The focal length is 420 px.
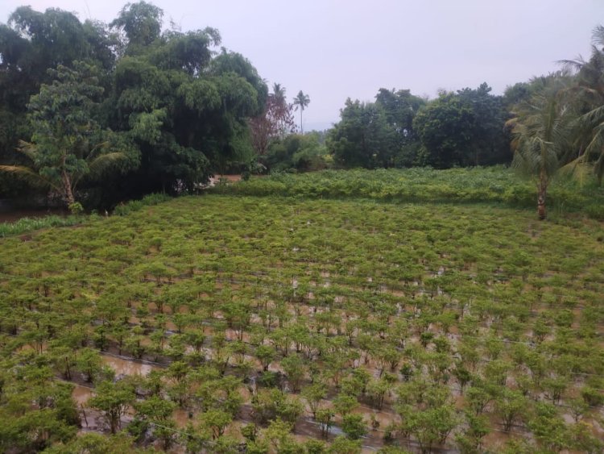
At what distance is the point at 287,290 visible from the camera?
6.56m

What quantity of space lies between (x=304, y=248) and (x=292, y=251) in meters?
0.38

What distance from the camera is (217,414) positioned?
359 cm

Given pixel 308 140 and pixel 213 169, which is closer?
pixel 213 169

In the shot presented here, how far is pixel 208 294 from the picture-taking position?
6520 mm

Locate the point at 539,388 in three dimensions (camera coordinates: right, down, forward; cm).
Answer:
(236, 160, 421)

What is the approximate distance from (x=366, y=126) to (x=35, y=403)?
75.9ft

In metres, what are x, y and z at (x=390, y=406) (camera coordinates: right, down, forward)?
(0.88, 1.77, 4.19)

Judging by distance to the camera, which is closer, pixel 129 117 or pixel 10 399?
pixel 10 399

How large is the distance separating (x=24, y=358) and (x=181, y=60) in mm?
13543

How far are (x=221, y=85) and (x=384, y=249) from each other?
9575 millimetres

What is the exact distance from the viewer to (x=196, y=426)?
3.72 m

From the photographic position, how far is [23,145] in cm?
1323

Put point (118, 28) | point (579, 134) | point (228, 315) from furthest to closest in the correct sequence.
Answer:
point (118, 28)
point (579, 134)
point (228, 315)

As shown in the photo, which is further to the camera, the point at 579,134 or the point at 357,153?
the point at 357,153

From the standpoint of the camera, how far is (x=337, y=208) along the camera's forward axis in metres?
13.2

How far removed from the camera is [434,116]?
23.7 m

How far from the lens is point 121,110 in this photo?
47.8 feet

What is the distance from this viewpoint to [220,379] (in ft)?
13.8

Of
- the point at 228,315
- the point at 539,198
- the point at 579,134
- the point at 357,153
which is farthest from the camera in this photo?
the point at 357,153

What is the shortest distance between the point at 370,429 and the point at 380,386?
40cm

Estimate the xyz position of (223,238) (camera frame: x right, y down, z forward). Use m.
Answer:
(-1.83, 0.26, 9.87)

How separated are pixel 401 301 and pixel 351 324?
127 cm
